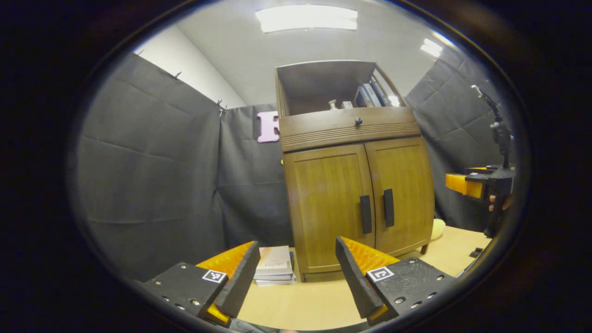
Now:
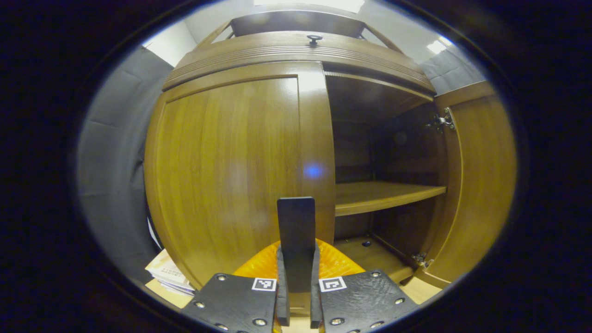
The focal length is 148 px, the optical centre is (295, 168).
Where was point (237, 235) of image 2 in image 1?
[326, 226]
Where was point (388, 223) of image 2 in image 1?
hidden
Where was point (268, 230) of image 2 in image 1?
[339, 222]
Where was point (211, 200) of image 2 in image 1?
[315, 212]
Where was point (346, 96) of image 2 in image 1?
hidden
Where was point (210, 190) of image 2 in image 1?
[315, 208]
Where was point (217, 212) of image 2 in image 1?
[317, 217]
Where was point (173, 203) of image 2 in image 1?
[291, 216]
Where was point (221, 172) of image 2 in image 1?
[320, 200]
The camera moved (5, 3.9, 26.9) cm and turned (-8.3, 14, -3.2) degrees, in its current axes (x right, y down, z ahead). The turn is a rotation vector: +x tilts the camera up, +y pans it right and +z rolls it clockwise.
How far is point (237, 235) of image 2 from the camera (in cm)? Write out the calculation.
Same point in image 1: (326, 226)
Lens distortion: too large to triangulate
Estimated depth ≈ 15.4 cm
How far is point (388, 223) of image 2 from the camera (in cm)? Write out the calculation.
Same point in image 1: hidden, so can't triangulate
Estimated depth ≈ 41.7 cm
